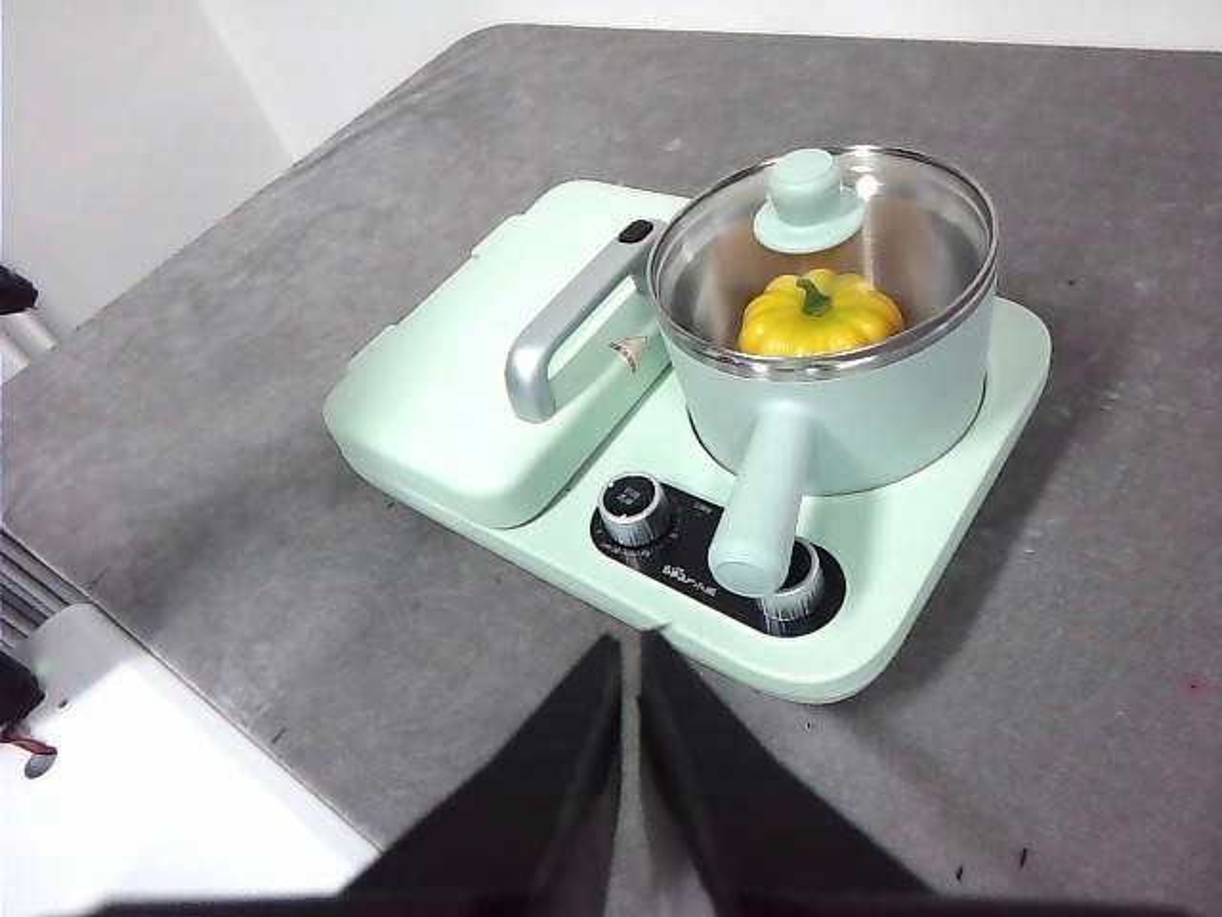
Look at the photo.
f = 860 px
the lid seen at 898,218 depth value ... 420 millimeters
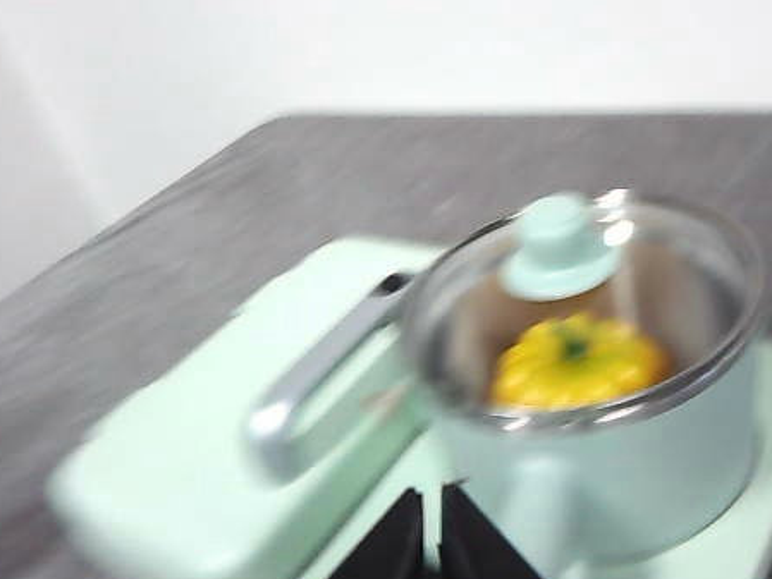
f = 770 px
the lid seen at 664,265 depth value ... 366 millimeters
